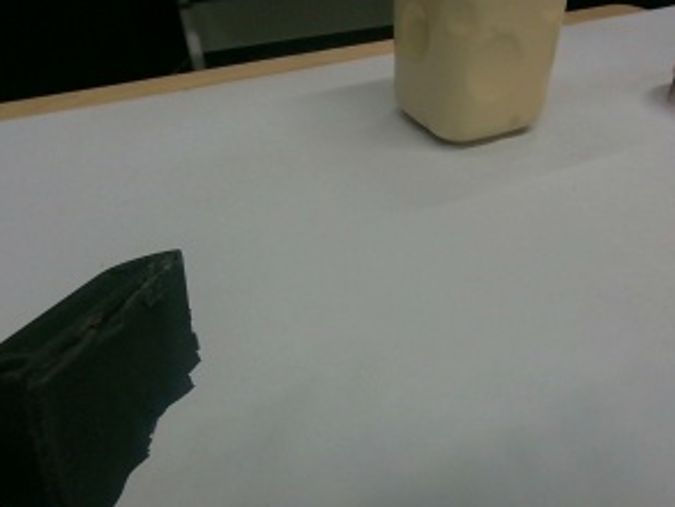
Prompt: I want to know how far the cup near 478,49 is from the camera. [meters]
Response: 0.269 meters

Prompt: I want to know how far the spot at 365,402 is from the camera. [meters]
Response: 0.175 meters

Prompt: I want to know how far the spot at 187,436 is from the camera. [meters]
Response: 0.171 meters

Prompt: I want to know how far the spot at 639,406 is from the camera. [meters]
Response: 0.164 meters

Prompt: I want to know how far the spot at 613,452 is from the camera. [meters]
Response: 0.152 meters

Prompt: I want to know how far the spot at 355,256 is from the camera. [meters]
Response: 0.237 meters

